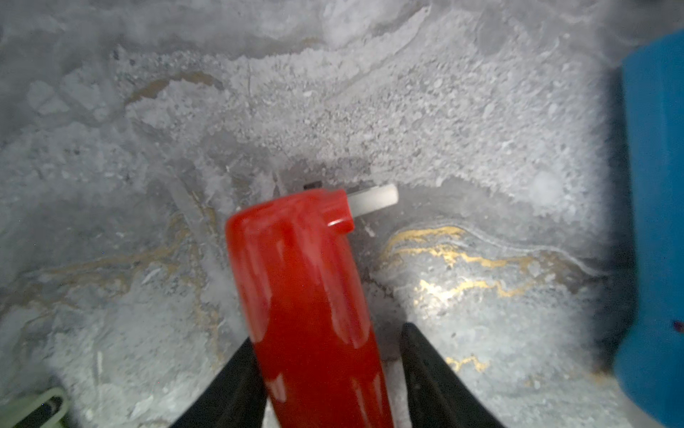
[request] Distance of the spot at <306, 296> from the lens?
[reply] 61 mm
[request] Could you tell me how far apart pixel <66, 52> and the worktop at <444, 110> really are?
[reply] 141 mm
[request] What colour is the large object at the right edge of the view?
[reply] The object at the right edge is blue.
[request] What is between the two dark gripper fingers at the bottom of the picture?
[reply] A glossy red object with a short white tip is between the gripper fingers.
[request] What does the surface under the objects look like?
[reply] Grey marbled stone with gold veins
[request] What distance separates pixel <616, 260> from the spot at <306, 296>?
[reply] 115 mm
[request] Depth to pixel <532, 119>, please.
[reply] 84 mm
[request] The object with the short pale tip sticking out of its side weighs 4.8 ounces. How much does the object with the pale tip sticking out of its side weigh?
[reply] It weighs 4.8 ounces.
